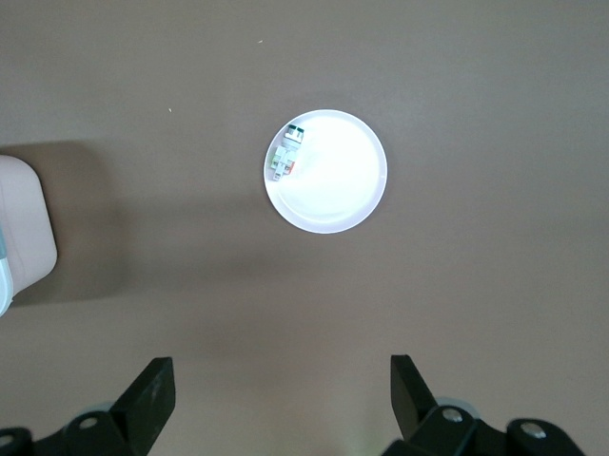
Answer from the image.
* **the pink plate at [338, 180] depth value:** 22.4 inches
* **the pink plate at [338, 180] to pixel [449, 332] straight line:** 12.5 inches
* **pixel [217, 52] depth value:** 21.0 inches
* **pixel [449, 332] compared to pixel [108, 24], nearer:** Pixel [108, 24]
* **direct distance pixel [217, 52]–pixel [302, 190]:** 9.3 inches
